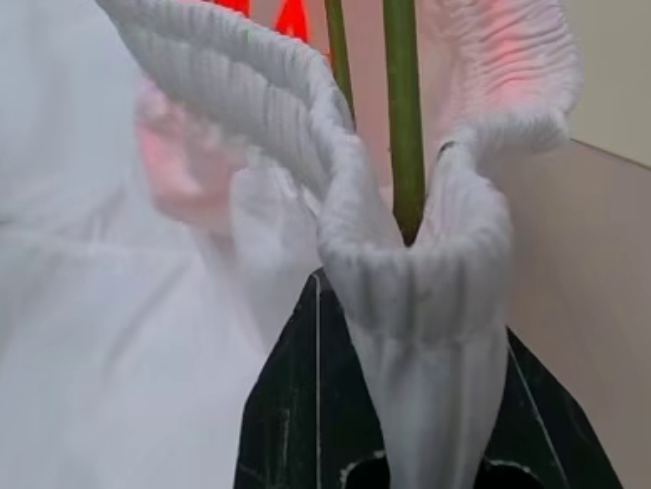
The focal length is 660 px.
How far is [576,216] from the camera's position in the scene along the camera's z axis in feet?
1.088

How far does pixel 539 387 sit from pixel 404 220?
0.078 feet

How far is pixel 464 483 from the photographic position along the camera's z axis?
6.1 centimetres

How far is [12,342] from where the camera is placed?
0.887 feet

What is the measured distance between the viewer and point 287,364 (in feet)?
0.226

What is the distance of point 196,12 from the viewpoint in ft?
0.290

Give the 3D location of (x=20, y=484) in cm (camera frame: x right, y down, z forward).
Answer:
(-11.2, 8.8, 24.2)

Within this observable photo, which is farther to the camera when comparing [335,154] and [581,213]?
[581,213]

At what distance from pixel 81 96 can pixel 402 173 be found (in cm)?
30.1

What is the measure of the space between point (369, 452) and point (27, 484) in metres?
0.226

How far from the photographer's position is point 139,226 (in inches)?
11.98

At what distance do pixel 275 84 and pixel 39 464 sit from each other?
0.714 ft

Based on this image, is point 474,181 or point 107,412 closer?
point 474,181

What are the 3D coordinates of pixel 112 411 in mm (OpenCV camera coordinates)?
(-84, 66, 263)

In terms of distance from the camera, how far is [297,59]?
7.9cm

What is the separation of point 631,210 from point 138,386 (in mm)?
254

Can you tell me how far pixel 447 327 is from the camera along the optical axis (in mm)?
61

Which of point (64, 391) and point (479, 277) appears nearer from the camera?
point (479, 277)

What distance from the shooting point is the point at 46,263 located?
0.293 metres

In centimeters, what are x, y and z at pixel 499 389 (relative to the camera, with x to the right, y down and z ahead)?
(1.7, 1.4, 6.4)

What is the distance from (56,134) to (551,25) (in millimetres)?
276
